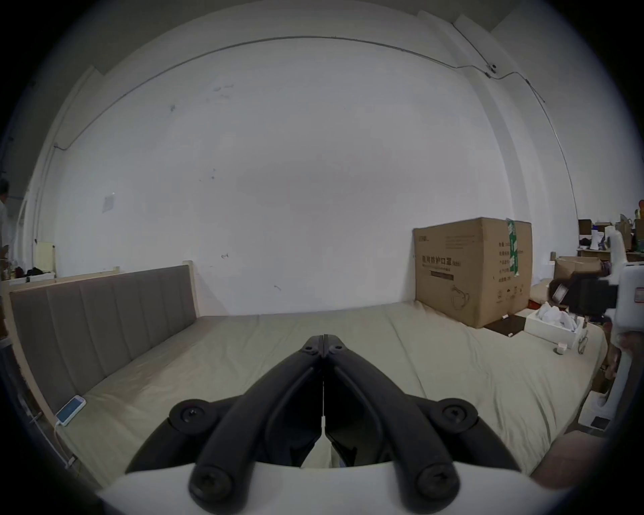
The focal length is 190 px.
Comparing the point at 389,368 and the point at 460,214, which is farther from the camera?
the point at 460,214

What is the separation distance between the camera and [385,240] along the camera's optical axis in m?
1.208

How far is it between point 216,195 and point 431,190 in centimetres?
151.8

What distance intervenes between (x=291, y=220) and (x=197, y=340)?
2.820 feet

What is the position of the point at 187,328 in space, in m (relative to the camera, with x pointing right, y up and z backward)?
(-0.779, -0.404, -0.880)

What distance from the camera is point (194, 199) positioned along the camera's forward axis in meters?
1.089

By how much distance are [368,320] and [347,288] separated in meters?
0.294

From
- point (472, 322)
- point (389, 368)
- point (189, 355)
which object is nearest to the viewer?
point (389, 368)

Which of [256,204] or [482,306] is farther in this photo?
[256,204]

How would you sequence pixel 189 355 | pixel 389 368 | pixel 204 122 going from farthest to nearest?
pixel 204 122 → pixel 189 355 → pixel 389 368

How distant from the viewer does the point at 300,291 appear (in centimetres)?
117.2

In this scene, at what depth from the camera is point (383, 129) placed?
1.177 metres

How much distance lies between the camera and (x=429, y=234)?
3.409 feet

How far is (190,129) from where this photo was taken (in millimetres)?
1054

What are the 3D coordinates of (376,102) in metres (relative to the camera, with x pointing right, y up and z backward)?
(0.442, 1.260, -1.166)

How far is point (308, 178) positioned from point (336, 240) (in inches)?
17.31

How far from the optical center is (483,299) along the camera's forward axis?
2.060ft

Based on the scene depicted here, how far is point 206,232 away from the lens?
110.6 centimetres

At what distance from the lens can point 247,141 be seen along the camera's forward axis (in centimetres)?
110.6

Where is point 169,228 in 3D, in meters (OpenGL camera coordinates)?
(-1.092, 0.212, -1.077)

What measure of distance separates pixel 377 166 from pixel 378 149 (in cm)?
14.0

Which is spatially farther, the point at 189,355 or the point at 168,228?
the point at 168,228

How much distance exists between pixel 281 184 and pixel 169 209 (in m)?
0.863
